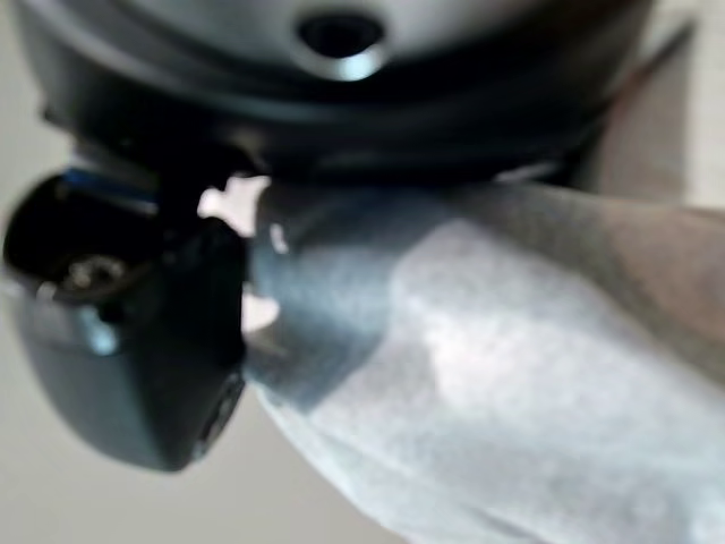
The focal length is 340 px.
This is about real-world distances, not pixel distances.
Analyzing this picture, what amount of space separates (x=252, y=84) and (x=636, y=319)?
7.5cm

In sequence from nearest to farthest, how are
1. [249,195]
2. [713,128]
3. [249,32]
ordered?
[249,32]
[249,195]
[713,128]

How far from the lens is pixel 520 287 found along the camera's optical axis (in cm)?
6.4

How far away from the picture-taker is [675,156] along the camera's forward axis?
13.3 centimetres

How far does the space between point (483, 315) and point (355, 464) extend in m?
0.05

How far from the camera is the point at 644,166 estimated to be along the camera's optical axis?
0.443 ft

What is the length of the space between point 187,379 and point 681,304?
9.5 cm

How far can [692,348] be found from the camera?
61mm

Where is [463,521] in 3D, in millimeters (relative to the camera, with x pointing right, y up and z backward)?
(25, -58, -83)

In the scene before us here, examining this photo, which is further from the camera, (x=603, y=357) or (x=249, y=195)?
(x=249, y=195)

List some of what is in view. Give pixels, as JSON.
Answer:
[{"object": "cloth", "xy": [476, 373]}]

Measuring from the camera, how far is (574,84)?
5.6 centimetres

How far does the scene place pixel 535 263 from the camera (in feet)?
0.21

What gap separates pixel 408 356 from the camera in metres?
0.07

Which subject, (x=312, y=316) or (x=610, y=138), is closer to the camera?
(x=312, y=316)

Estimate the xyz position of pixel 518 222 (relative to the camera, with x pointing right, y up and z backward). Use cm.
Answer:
(3.2, 1.3, -7.0)

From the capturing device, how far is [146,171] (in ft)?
0.19

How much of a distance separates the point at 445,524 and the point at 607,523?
35 millimetres
